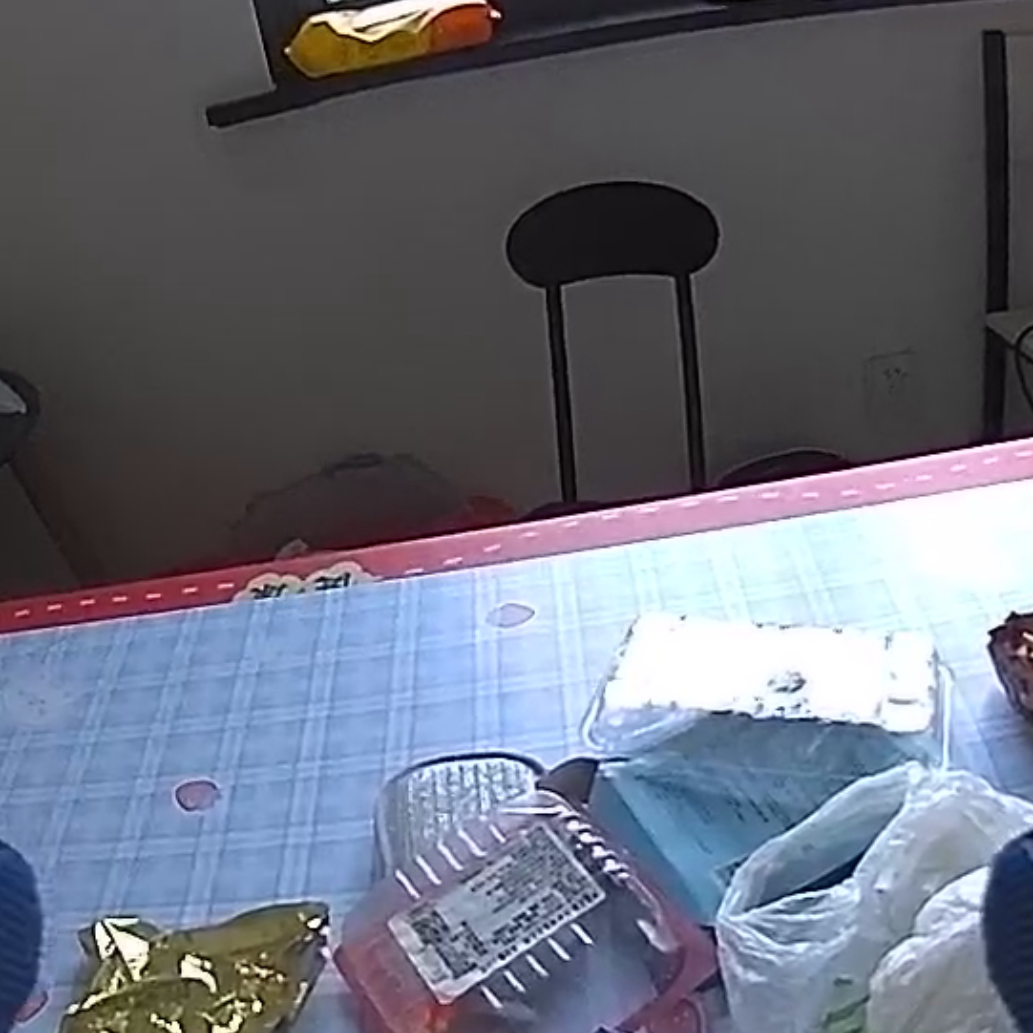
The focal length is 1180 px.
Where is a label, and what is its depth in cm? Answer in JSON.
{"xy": [531, 894], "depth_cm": 47.9}
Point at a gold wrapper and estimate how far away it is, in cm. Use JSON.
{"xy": [182, 1014], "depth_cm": 50.5}
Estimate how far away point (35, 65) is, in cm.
128.8
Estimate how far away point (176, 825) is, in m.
0.638
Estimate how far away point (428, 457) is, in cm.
164.7
